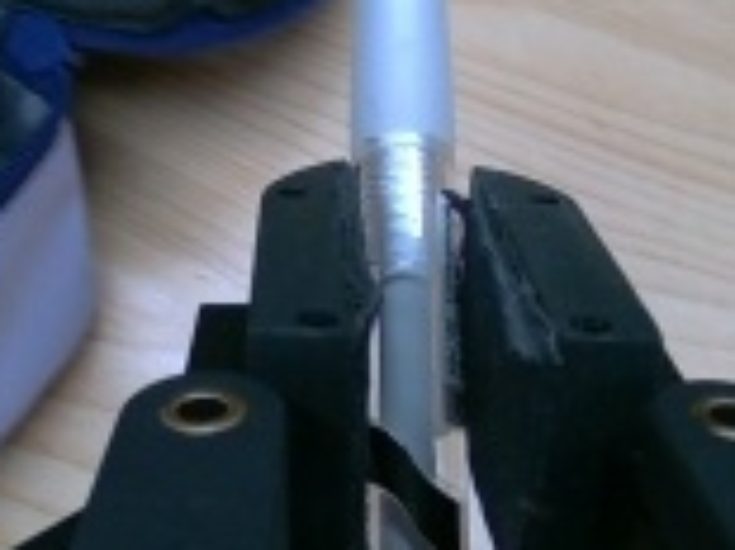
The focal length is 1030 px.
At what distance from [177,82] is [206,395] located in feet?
0.513

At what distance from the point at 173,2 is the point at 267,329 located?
0.115 m

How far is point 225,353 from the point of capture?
0.089m

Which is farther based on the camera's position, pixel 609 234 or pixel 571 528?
pixel 609 234

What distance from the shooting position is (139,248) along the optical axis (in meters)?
0.197

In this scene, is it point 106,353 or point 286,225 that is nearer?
point 286,225

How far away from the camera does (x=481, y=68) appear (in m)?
0.226

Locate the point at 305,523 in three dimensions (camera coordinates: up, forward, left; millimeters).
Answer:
(-19, 81, 5)

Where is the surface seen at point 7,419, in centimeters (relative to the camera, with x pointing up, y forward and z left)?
(-2.3, 16.6, 5.8)

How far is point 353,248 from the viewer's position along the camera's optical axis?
0.093m

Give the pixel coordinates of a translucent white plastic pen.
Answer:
(405, 11)

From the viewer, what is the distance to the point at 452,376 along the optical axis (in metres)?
0.098

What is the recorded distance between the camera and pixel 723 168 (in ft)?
0.709

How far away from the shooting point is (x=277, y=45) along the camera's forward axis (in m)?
0.226

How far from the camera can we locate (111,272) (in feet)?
0.635

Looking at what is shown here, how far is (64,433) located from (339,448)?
11.0cm

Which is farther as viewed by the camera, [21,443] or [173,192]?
[173,192]

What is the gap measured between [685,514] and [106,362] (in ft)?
0.441
